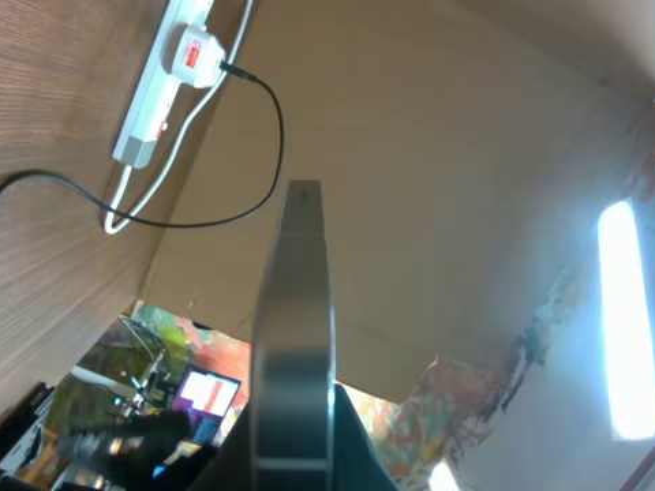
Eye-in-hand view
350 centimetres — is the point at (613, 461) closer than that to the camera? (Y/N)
Y
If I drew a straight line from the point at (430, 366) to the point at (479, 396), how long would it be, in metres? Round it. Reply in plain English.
Measured in 3D, the distance from the point at (430, 366) to the point at (479, 396) is 2.28 metres.
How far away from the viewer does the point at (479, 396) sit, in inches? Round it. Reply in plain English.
In this image, the depth of the point at (479, 396) is roughly 118 inches.
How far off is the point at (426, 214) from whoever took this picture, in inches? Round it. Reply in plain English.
The point at (426, 214) is at a depth of 35 inches.
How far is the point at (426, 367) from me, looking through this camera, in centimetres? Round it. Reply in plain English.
Seen from the camera, the point at (426, 367) lies at a depth of 99 centimetres.
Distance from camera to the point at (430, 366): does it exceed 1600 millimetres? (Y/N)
N
